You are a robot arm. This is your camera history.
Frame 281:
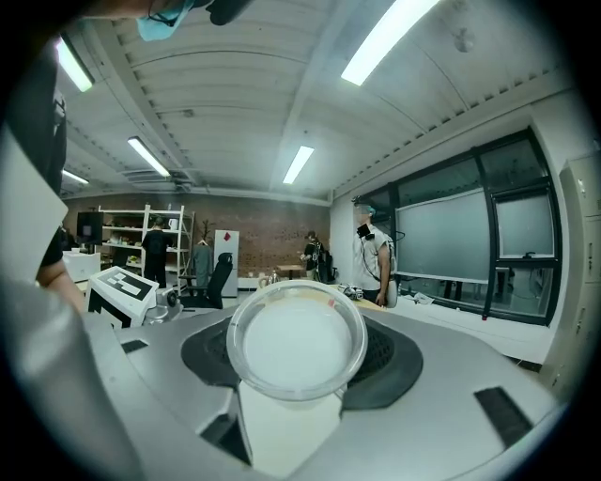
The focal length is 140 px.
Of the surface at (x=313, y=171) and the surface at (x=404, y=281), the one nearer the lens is the surface at (x=404, y=281).
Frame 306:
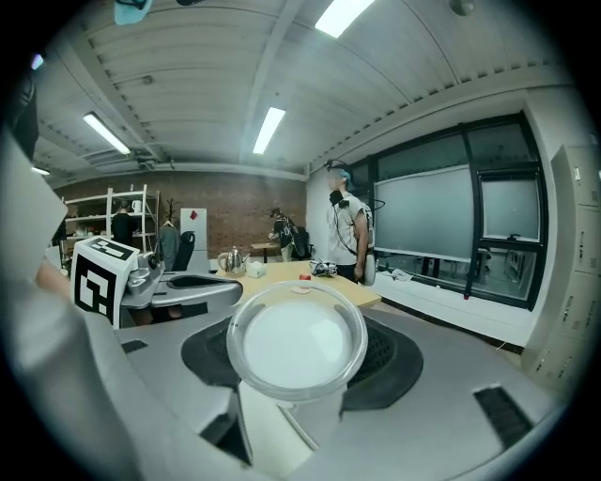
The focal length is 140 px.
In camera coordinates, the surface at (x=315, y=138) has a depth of two hundred forty-five centimetres.
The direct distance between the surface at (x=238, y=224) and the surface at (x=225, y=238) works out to forty-six centimetres.
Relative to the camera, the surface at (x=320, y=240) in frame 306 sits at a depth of three hundred fifty-one centimetres.
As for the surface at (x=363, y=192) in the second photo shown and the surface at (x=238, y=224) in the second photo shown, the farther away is the surface at (x=238, y=224) in the second photo shown.
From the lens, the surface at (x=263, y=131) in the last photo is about one hundred sixty-nine centimetres away.
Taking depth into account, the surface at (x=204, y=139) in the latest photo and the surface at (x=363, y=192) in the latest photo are three hundred thirty centimetres apart.
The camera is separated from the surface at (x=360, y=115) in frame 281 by one hundred forty centimetres.
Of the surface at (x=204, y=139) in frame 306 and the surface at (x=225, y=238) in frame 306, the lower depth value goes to the surface at (x=204, y=139) in frame 306.
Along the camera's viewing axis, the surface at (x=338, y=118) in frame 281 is one hundred fifty-one centimetres out.
